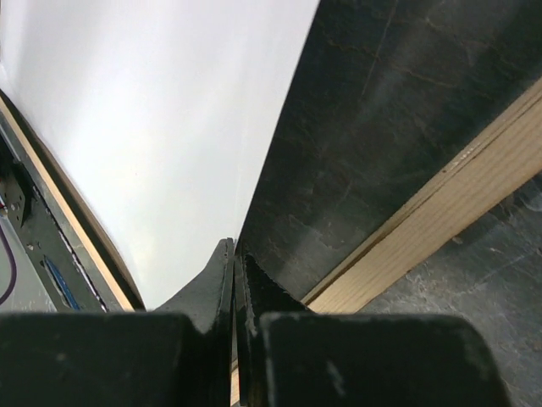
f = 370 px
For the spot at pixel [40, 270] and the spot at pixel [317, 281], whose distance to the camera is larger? The spot at pixel [40, 270].
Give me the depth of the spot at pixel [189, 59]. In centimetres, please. 20.5 centimetres.
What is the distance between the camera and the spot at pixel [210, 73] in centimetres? 19.7 centimetres.
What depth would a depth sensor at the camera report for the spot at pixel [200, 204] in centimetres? 22.6 centimetres.
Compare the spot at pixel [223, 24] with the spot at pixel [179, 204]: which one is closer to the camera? The spot at pixel [223, 24].
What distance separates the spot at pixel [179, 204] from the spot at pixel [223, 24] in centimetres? 11.2 centimetres.
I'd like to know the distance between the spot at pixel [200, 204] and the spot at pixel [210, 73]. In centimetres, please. 7.8 centimetres.
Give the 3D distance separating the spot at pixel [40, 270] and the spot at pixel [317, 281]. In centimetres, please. 40.4 centimetres.
